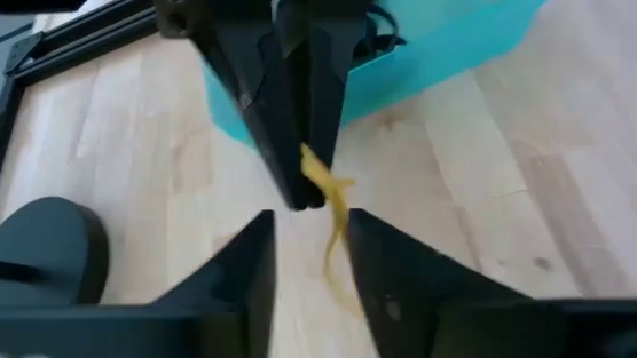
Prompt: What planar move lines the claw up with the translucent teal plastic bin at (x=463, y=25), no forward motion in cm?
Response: 11.4 to the right, 5.4 up

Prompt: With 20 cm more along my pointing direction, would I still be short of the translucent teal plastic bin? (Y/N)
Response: N

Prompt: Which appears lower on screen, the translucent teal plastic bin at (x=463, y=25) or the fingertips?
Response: the fingertips

